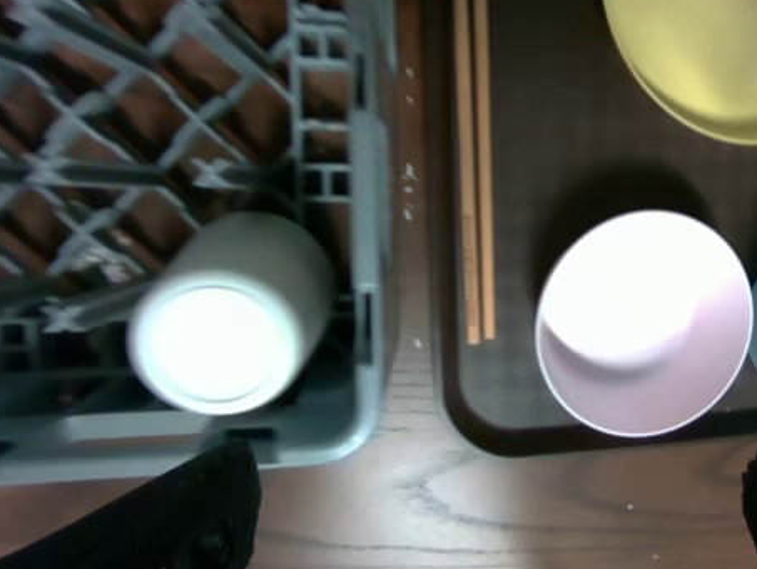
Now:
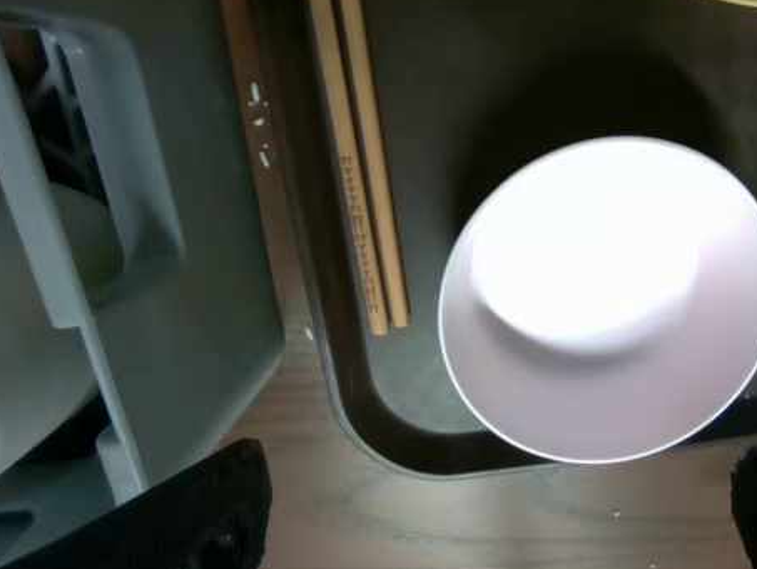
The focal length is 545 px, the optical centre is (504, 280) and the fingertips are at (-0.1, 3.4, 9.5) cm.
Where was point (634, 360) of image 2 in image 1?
[649, 374]
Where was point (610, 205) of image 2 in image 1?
[640, 260]
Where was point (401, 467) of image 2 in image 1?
[479, 450]
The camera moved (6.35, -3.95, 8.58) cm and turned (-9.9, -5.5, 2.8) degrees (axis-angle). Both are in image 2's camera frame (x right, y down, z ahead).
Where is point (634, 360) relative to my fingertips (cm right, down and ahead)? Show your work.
In image 1: (649, 374)
Lens distortion: small
With the camera's turn undone = (649, 374) rotated by (9.9, 5.5, -2.8) degrees = (707, 272)
Disparity in y = 272 − 360 = -88 px
Pixels from centre = 272 − 280 = -8 px
Depth = (focal length × move down − pixels from centre × move ahead) / disparity = (545 × (-3.95) − (-8) × 8.58) / (-88) = (-2152.75 − (-68.64)) / (-88) = -2084.11 / (-88) = 23.7 cm
Right of the camera = (x − centre x) × depth / focal length = (634 − 504) × 23.7 / 545 = 5.7 cm
Down from the camera = (y − centre y) × depth / focal length = (360 − 280) × 23.7 / 545 = 3.5 cm
From the fingertips = (right, down, depth) − fingertips = (5.7, 3.5, 23.7) − (-0.1, 3.4, 9.5) = (5.8, 0.1, 14.2) cm
Between the fingers? no
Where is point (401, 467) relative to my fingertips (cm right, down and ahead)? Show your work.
In image 1: (479, 450)
Lens distortion: small
With the camera's turn undone = (479, 450) rotated by (9.9, 5.5, -2.8) degrees = (537, 351)
Disparity in x = 537 − 401 = 136 px
Pixels from centre = 537 − 504 = 33 px
Depth = (focal length × move right − pixels from centre × move ahead) / disparity = (545 × 6.35 − 33 × 8.58) / 136 = (3460.75 − 283.14) / 136 = 3177.61 / 136 = 23.4 cm
Right of the camera = (x − centre x) × depth / focal length = (401 − 504) × 23.4 / 545 = -4.4 cm
Down from the camera = (y − centre y) × depth / focal length = (467 − 280) × 23.4 / 545 = 8.0 cm
From the fingertips = (right, down, depth) − fingertips = (-4.4, 8.0, 23.4) − (-0.1, 3.4, 9.5) = (-4.3, 4.6, 13.9) cm
Between the fingers? no
